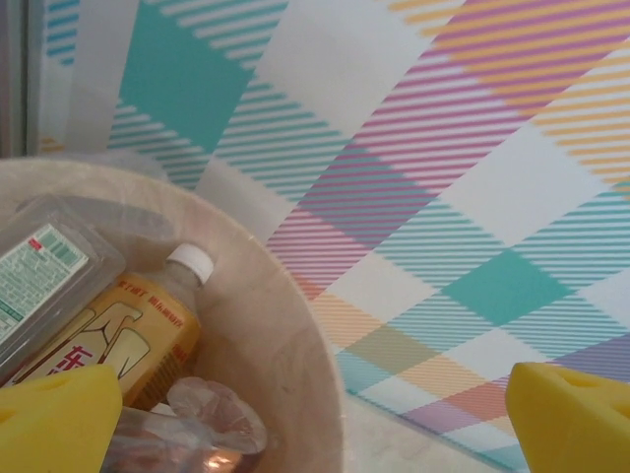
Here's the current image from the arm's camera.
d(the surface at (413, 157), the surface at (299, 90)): 10.1 cm
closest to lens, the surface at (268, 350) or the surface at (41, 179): the surface at (41, 179)
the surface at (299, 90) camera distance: 28.1 cm
